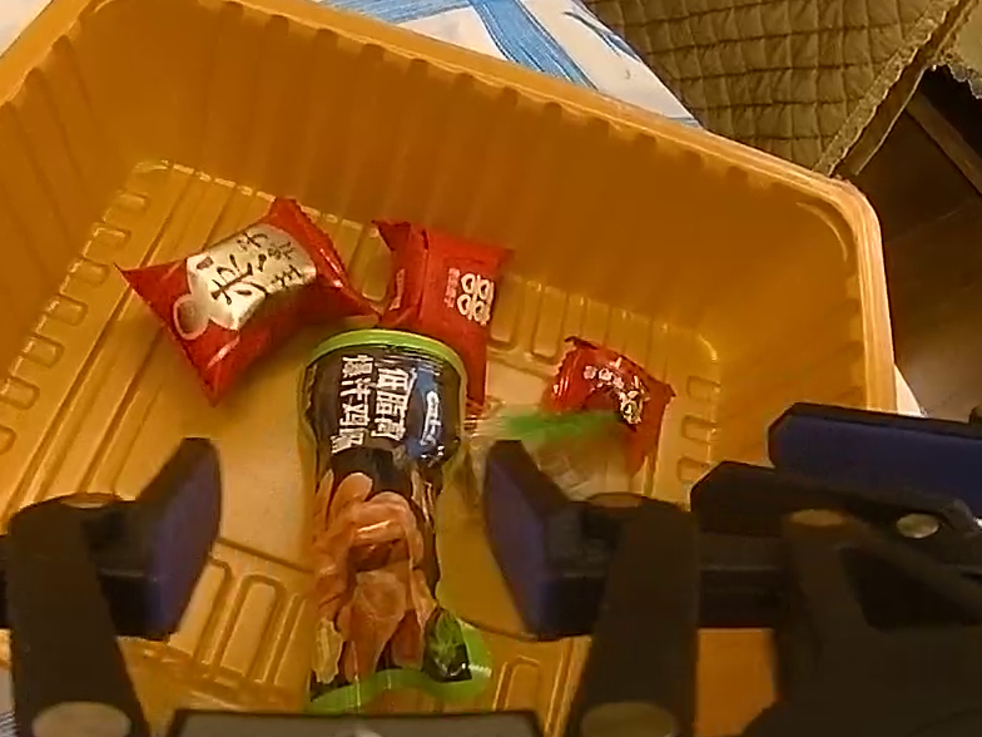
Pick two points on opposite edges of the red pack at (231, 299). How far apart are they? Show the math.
Actual size ~ 5.4 cm
Edge pixels: (171, 335), (329, 241)
Size in pixels = sqrt((329 - 171)**2 + (335 - 241)**2) = 184 px
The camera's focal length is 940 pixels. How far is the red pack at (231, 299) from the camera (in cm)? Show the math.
Distance from the camera = focal length * actual size / size in pixels = 940 * 5.4 / 184 = 27.6 cm
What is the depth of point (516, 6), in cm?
41.2
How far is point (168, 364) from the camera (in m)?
0.273
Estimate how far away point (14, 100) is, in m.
0.249
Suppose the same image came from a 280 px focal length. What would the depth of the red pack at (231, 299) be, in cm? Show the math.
Distance from the camera = focal length * actual size / size in pixels = 280 * 5.4 / 184 = 8.2 cm
